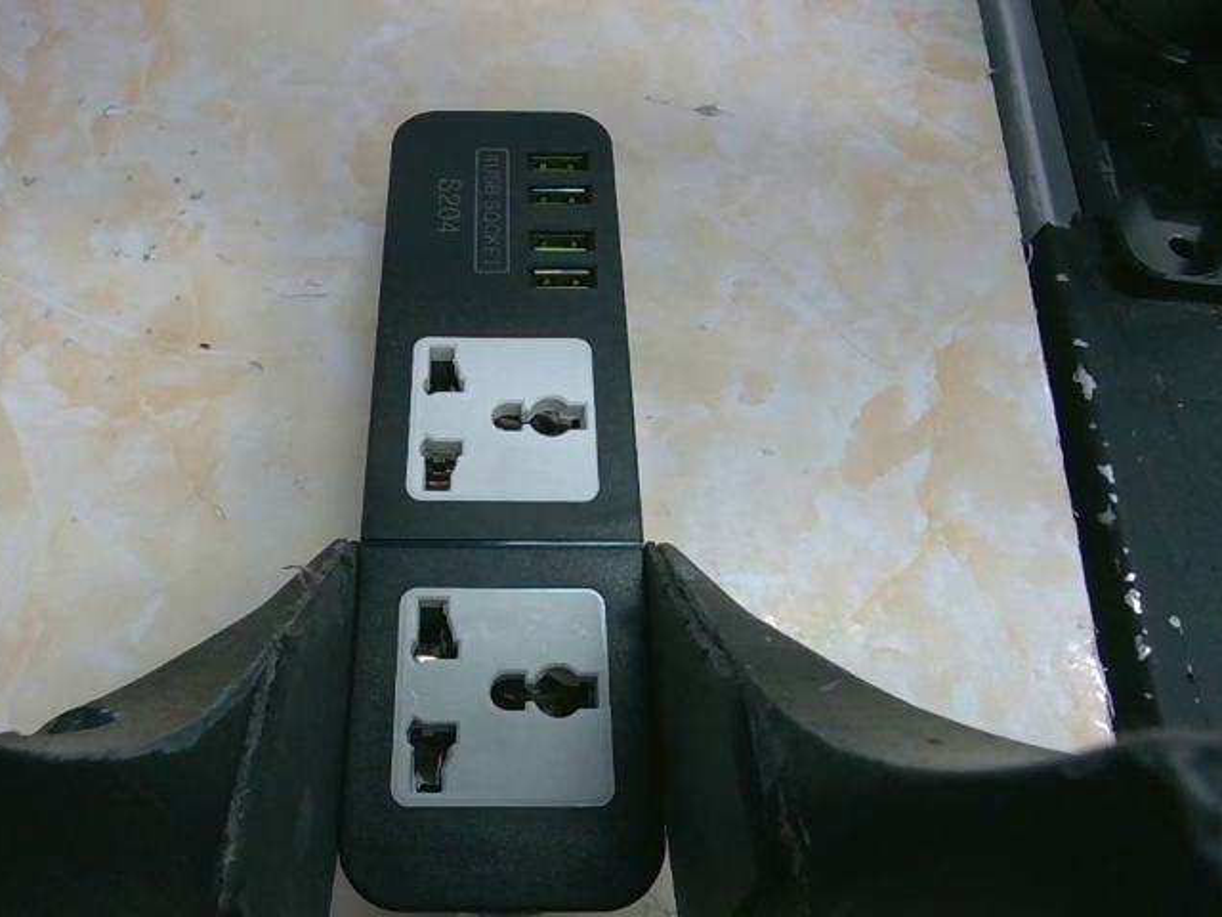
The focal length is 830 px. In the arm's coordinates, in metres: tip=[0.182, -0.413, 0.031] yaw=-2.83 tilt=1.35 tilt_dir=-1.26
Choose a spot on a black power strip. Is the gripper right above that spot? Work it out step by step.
Black power strip: pixel (505, 505)
Where the gripper would land: (504, 565)
Error right in the image ~ 0.000 m
Error up in the image ~ 0.007 m
Image right, in the arm's axes = (cos(yaw), sin(yaw)) = (cos(-2.83), sin(-2.83)) = (-0.952, -0.307)
Image up, in the arm's axes = (-sin(yaw), cos(yaw)) = (0.307, -0.952)
Move = error right * image right + error up * image up = 0.000 * (-0.952, -0.307) + 0.007 * (0.307, -0.952) = (0.002, -0.007) m
New position = tip + move = (0.182, -0.413) + (0.002, -0.007) = (0.184, -0.420) m
Distance to move = sqrt(0.002**2 + (-0.007)**2) = 0.007 m
Lined up (within 0.02 m)? 0.007 < 0.02, so yes
